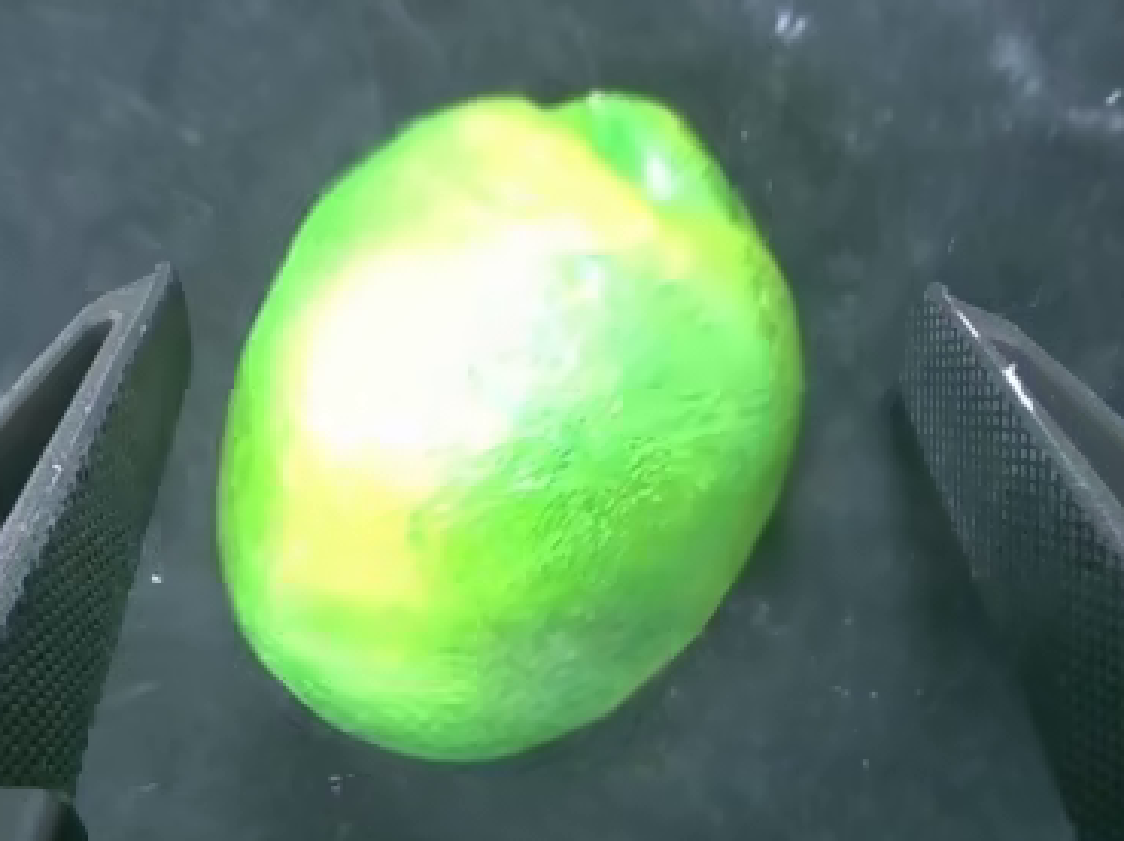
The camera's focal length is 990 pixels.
| width across the green lime-like fruit | 5.4 cm |
